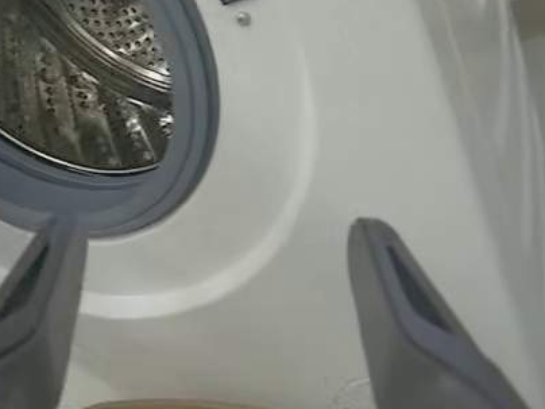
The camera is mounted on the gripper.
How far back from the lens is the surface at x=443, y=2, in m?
Maybe 0.384 m.
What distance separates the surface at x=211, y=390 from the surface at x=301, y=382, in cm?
It's about 9.3 cm.
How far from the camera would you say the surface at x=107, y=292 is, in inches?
About 23.2 in from the camera.
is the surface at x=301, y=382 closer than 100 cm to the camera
yes
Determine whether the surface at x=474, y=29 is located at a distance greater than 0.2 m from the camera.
yes
